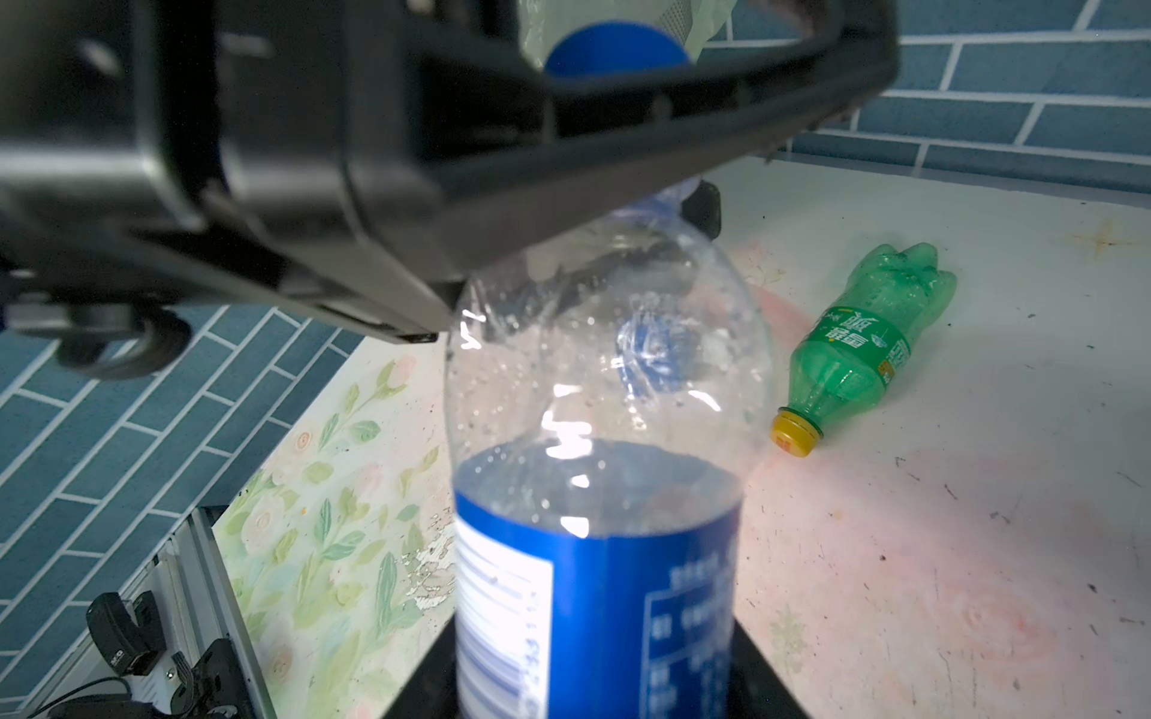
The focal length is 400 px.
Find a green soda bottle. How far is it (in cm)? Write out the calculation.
Position in the image: (853, 353)
Edge pixels: (783, 448), (932, 246)
Size in pixels = √((932 - 783)² + (448 - 246)²) = 251 px
Physical size ≈ 17.1 cm
Depth = focal length · physical size / size in pixels = 400 · 17.1 / 251 = 27.3 cm
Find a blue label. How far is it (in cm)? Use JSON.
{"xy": [637, 657], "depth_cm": 4.9}
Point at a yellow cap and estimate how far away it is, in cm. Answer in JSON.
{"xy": [793, 432], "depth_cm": 27.6}
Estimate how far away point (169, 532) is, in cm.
54.4
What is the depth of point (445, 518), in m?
0.40
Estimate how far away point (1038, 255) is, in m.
0.31
